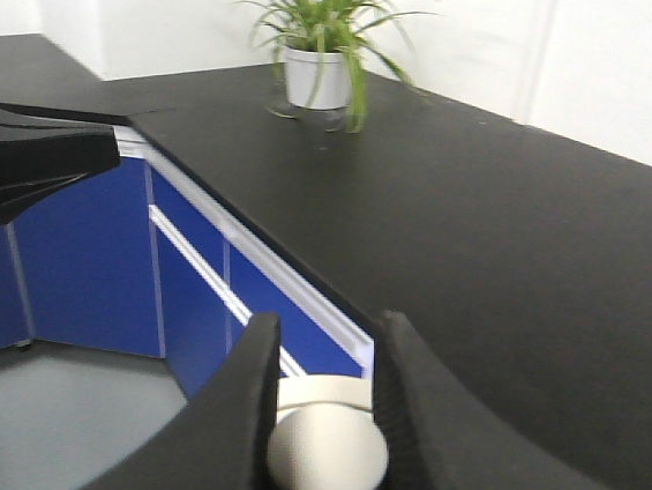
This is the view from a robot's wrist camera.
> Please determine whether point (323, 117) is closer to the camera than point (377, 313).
No.
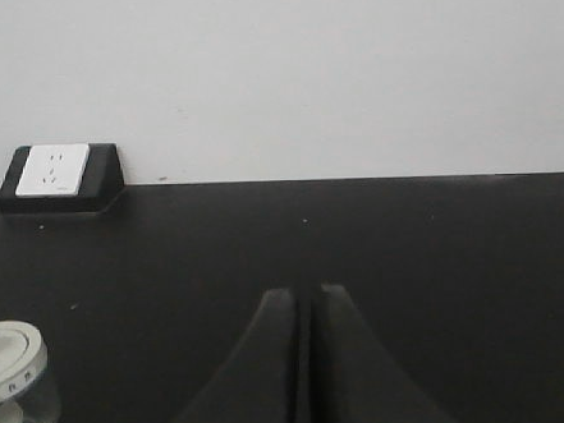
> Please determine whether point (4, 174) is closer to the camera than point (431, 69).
No.
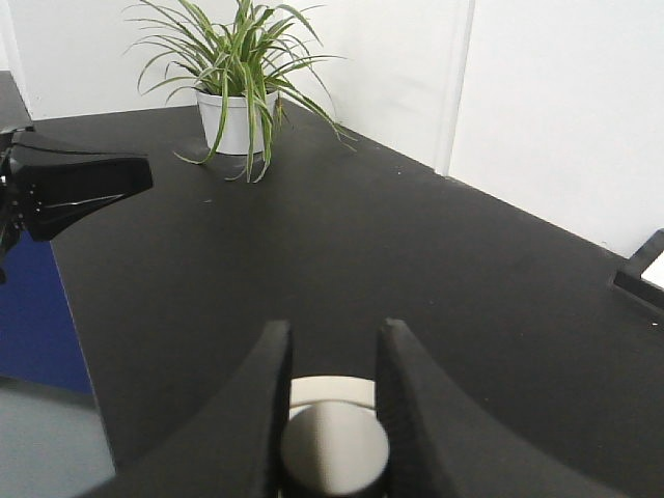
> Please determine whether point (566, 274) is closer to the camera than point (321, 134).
Yes.
